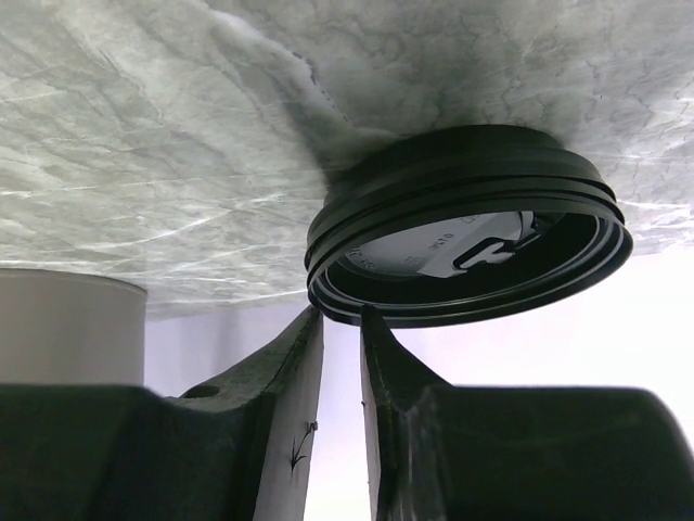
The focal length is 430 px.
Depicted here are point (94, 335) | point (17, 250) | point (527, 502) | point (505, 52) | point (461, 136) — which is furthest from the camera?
point (94, 335)

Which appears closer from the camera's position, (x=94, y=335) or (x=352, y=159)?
(x=352, y=159)

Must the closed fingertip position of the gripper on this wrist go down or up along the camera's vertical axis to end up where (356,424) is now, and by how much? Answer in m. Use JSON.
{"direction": "down", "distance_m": 0.107}

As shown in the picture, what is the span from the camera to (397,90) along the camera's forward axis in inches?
3.46

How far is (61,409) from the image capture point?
0.106 ft

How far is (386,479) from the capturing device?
0.181 ft

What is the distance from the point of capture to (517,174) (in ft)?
0.32

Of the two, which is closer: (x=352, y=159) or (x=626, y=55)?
(x=626, y=55)

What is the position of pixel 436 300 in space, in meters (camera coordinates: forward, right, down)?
(0.173, 0.033, 0.017)

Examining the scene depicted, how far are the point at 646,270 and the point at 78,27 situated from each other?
35.1 cm

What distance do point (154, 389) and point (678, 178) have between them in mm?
379

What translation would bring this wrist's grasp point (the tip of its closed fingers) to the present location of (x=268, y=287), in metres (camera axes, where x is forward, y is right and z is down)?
(0.098, -0.045, -0.002)

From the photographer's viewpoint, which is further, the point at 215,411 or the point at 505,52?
the point at 505,52

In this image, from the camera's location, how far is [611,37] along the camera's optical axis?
0.08m

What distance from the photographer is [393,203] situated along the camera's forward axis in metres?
0.10

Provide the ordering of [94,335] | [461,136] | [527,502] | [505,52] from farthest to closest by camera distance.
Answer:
[94,335] > [461,136] > [505,52] > [527,502]

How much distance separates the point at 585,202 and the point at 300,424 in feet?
0.27

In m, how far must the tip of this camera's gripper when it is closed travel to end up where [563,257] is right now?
0.08

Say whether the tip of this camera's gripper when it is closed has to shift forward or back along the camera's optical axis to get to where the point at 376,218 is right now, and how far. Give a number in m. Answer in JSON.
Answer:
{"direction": "back", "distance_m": 0.046}

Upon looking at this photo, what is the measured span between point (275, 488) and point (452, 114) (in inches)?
3.31

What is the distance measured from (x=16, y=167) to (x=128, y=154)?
0.089 feet

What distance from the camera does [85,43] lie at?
0.07 metres

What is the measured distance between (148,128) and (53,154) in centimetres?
2.6

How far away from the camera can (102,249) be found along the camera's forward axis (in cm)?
15.9

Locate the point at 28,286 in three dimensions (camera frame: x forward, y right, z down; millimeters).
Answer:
(173, -134, 11)

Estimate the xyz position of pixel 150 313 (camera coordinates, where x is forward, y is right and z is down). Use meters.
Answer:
(0.285, -0.138, 0.037)

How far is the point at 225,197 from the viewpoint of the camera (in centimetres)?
12.8
